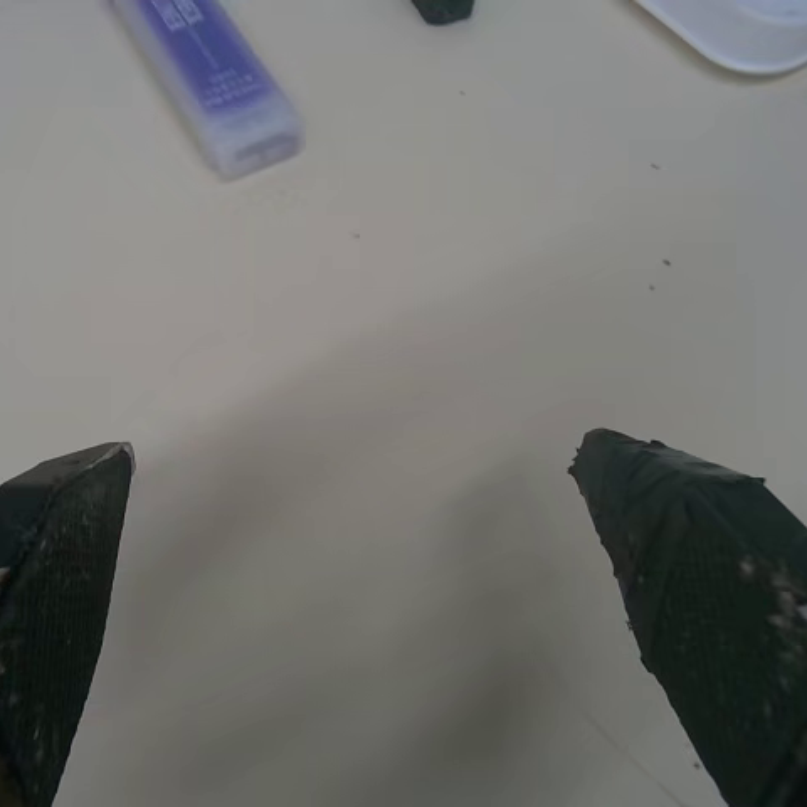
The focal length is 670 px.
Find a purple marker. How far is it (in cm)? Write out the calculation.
Position in the image: (241, 116)
Edge pixels: (172, 96), (250, 48)
Size in pixels = √((250 - 172)² + (96 - 48)²) = 92 px
Physical size ≈ 2.6 cm
Distance = focal length · physical size / size in pixels = 670 · 2.6 / 92 = 18.9 cm
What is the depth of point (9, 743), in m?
0.061
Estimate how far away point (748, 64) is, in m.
0.194
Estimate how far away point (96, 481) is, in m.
0.086
